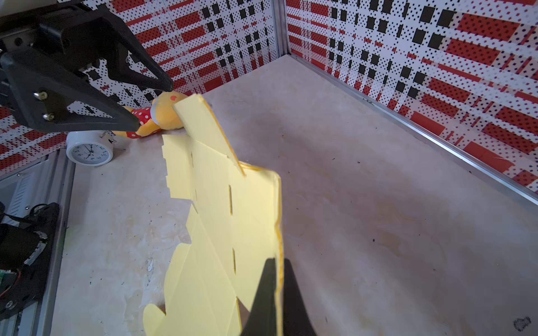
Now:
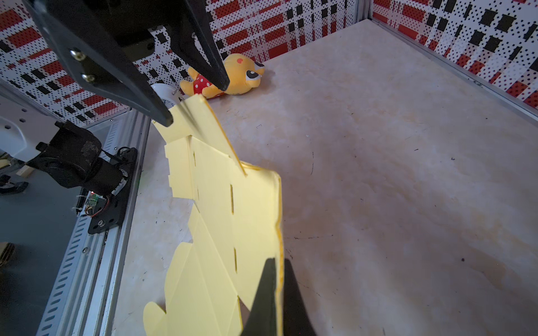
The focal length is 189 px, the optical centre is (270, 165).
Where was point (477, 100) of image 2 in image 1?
[369, 115]
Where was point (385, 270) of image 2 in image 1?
[322, 265]
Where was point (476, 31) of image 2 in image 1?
[360, 64]
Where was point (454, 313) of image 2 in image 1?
[373, 285]
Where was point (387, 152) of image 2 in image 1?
[313, 165]
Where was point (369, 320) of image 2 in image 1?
[314, 313]
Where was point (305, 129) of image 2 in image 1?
[244, 154]
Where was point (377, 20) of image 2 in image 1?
[295, 55]
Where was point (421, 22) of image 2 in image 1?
[325, 57]
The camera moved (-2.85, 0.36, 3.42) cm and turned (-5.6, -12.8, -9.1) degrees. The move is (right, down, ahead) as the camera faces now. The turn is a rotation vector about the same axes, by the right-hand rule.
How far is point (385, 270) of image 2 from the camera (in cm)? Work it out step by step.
Match in image 1: (322, 265)
Lens distortion: small, but non-square pixels can throw off triangulation
Depth by eye ≈ 24.0 cm
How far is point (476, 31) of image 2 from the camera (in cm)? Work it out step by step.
Match in image 1: (360, 64)
Lens distortion: small, but non-square pixels can throw off triangulation
Depth by eye ≈ 37.2 cm
